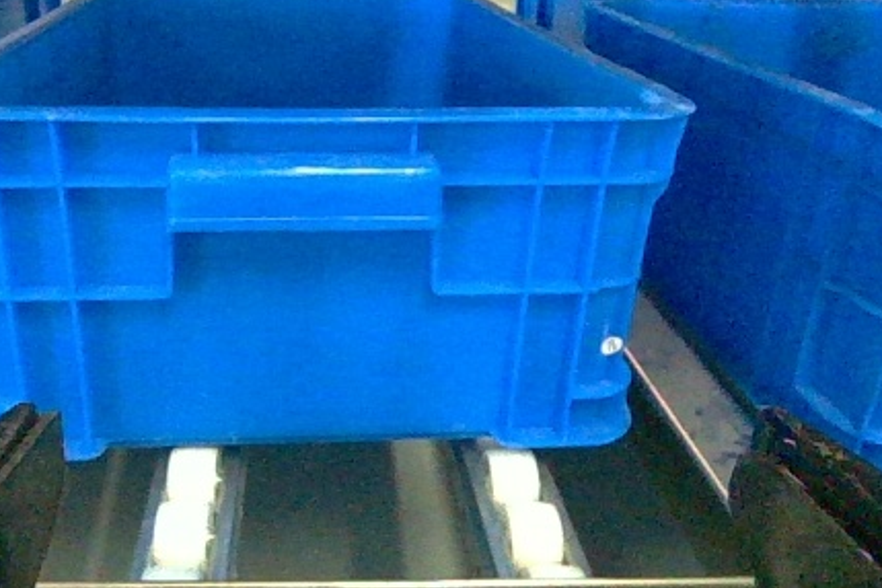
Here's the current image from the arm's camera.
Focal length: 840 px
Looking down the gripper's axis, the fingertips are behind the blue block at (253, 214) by 19.3 cm.
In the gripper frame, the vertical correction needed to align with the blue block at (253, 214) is 8.6 cm down.
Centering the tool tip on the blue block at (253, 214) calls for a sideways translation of 3.7 cm to the left.
